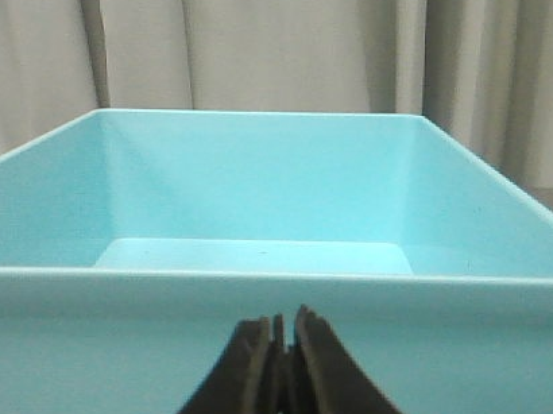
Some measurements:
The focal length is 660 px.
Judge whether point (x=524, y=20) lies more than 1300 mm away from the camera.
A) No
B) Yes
A) No
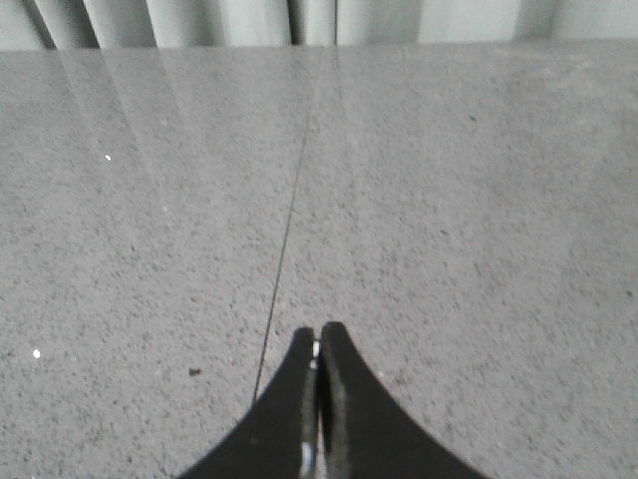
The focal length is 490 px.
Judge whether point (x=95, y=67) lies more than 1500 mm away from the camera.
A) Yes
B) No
B) No
